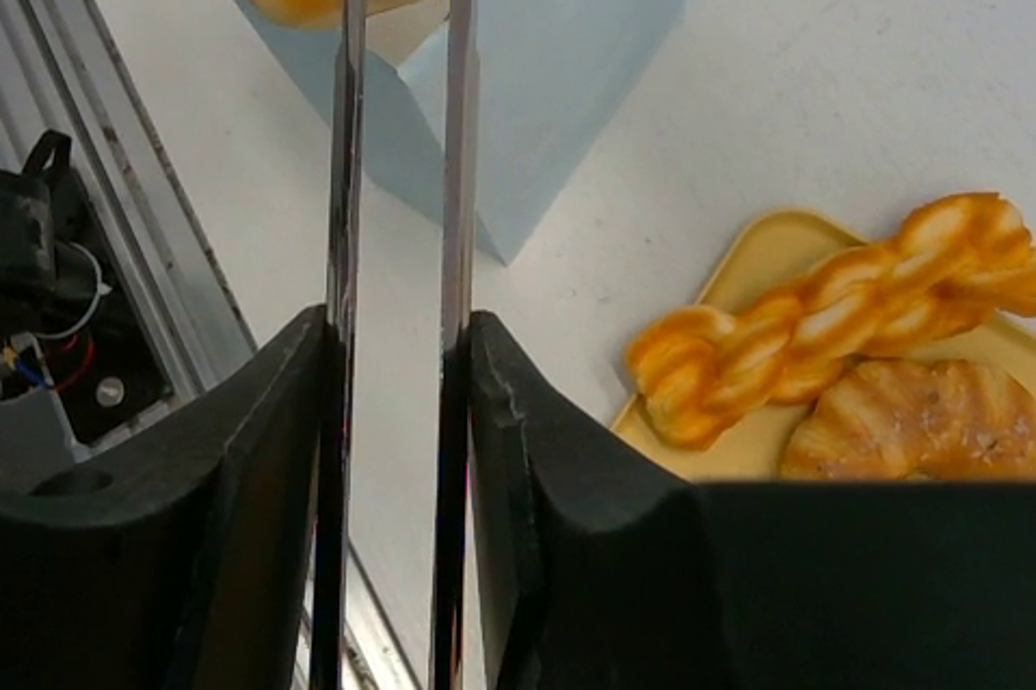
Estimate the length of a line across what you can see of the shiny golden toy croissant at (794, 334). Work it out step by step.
True size ≈ 21.5 cm
Opposite edges: (642, 396), (1029, 240)
Size in pixels = √((1029 − 642)² + (396 − 240)²) = 417 px
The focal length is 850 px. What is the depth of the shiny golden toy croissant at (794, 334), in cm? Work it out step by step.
Distance from the camera = focal length × true size / size in pixels = 850 × 21.5 / 417 = 43.8 cm
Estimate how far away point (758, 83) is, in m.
0.53
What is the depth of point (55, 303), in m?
0.52
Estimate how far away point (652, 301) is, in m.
0.51
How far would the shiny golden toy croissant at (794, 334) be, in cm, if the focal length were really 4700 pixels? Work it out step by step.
Distance from the camera = focal length × true size / size in pixels = 4700 × 21.5 / 417 = 242.3 cm
